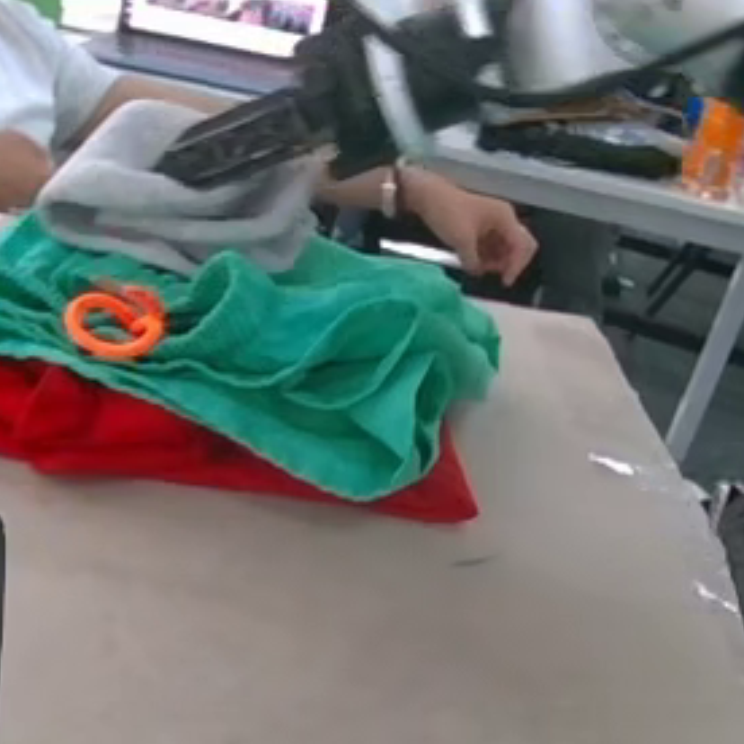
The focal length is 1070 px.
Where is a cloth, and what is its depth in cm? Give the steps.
Location: (103, 203)
Edges: (69, 161), (312, 222)
Apparent size = √((312 − 69)² + (222 − 161)²) = 251 px
Actual size ≈ 10.7 cm
Depth = focal length × actual size ÷ apparent size = 1070 × 10.7 ÷ 251 = 45.6 cm
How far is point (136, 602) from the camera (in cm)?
33.7
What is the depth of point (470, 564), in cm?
38.7
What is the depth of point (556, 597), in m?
0.37
